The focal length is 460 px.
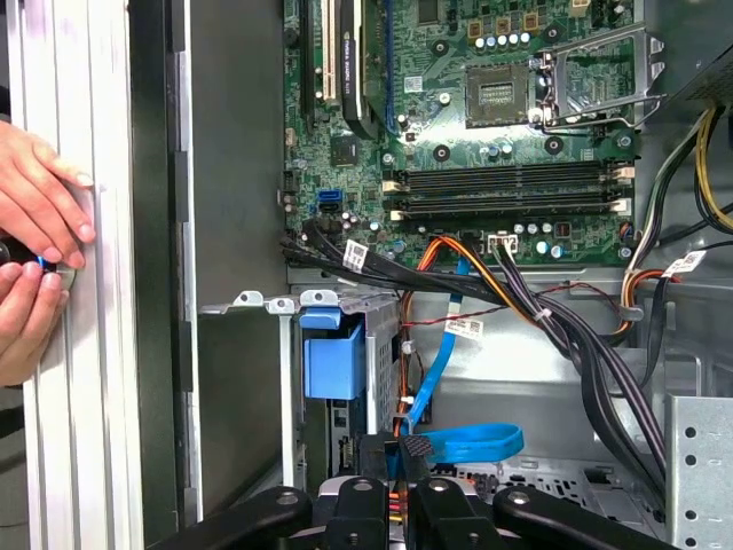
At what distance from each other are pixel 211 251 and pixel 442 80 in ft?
0.673

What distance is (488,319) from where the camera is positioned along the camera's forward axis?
0.337 m

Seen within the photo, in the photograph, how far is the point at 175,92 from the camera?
203mm

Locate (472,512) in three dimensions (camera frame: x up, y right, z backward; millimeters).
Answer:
(-52, 24, -102)

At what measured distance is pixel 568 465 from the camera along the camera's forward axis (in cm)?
32.5

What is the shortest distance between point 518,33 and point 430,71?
64 mm

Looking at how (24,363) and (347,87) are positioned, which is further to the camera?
(24,363)

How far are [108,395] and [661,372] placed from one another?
44.7 cm

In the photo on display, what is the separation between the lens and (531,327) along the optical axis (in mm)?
331

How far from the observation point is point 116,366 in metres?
0.421

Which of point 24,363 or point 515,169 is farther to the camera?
point 24,363

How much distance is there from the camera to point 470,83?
0.319 meters

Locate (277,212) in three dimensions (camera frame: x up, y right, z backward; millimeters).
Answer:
(51, -64, -337)

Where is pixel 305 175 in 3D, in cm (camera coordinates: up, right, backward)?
(8.2, -4.6, -35.1)

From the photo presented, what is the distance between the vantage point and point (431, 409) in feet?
1.146

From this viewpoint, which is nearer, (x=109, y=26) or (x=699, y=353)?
(x=699, y=353)

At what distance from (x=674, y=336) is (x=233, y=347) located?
24.7cm

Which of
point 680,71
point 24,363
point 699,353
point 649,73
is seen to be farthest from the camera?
point 24,363

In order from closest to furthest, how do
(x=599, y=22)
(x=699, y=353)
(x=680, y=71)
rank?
1. (x=699, y=353)
2. (x=680, y=71)
3. (x=599, y=22)

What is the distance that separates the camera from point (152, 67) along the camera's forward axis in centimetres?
19.9

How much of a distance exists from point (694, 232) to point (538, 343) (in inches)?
4.88

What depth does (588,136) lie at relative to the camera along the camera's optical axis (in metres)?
0.302

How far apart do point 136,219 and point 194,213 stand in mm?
25
